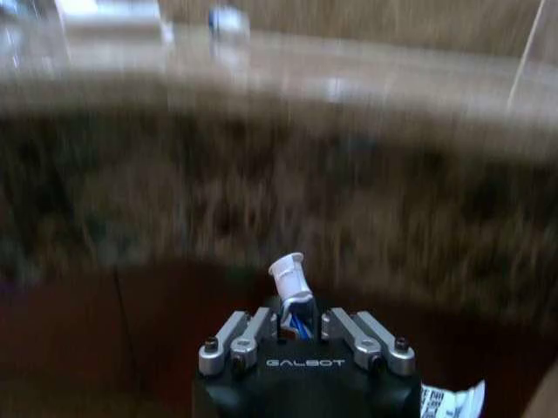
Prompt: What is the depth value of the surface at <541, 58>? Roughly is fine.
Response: 51 cm

